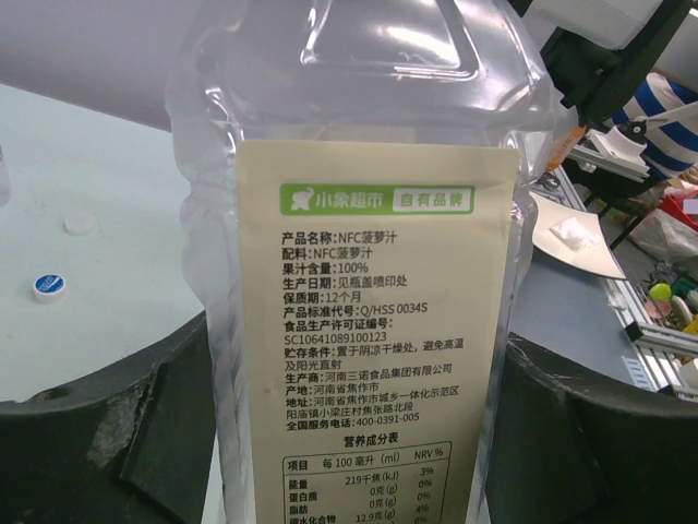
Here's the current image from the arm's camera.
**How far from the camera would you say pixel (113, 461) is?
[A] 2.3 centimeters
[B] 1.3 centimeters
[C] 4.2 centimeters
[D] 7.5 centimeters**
[D] 7.5 centimeters

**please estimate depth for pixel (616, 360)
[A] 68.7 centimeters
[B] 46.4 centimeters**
[A] 68.7 centimeters

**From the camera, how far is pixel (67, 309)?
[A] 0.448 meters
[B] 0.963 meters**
[A] 0.448 meters

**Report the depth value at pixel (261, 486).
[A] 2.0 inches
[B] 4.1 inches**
[B] 4.1 inches

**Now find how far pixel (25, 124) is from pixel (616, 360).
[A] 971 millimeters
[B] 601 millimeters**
[A] 971 millimeters

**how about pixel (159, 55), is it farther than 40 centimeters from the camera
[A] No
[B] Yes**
[B] Yes

